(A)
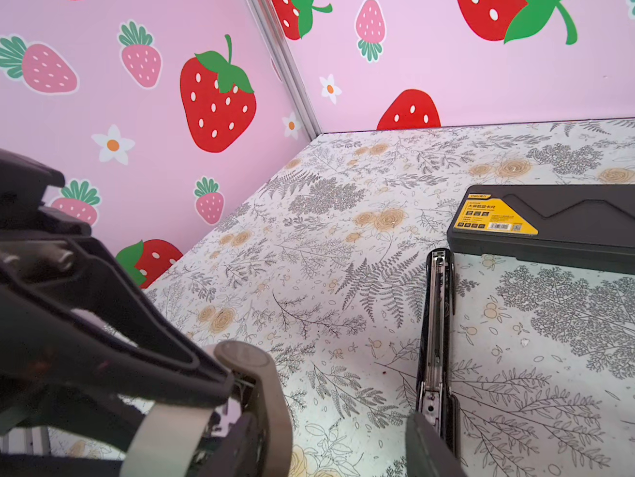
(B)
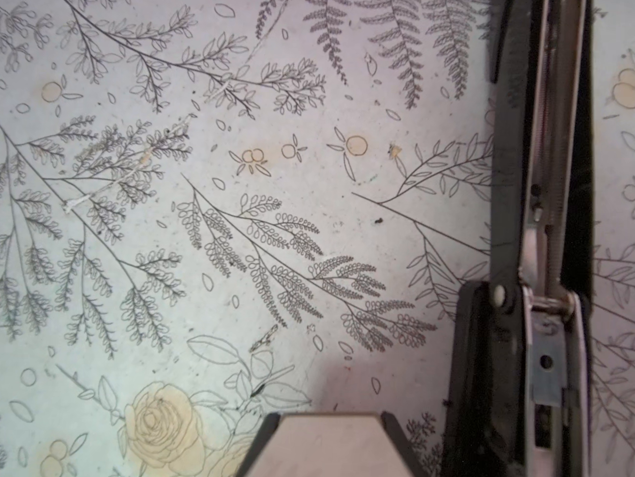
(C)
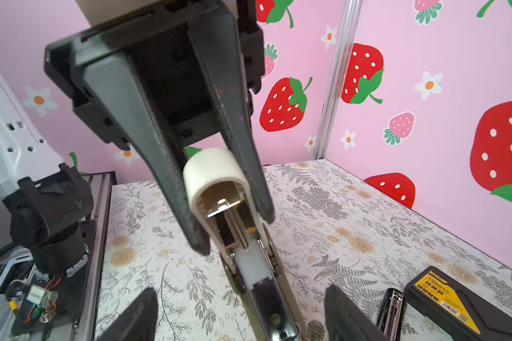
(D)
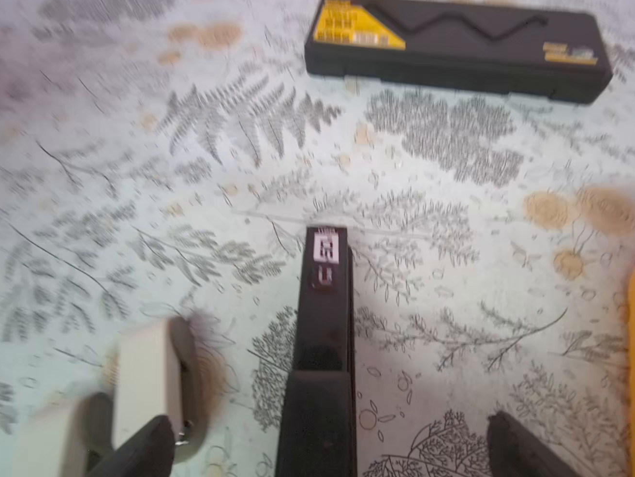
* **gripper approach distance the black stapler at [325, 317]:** 7.2 centimeters
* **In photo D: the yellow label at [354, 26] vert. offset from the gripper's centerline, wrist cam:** 12.2 centimeters up
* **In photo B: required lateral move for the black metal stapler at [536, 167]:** right
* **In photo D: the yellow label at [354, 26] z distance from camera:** 28.6 centimeters
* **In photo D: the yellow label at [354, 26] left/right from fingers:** 2.3 centimeters right
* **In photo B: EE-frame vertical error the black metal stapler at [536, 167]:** 6.3 centimeters up
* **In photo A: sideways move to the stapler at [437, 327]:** 9.1 centimeters right
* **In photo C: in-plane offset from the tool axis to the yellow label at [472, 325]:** 31.3 centimeters right; 22.8 centimeters down
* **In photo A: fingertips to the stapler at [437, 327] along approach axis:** 15.5 centimeters
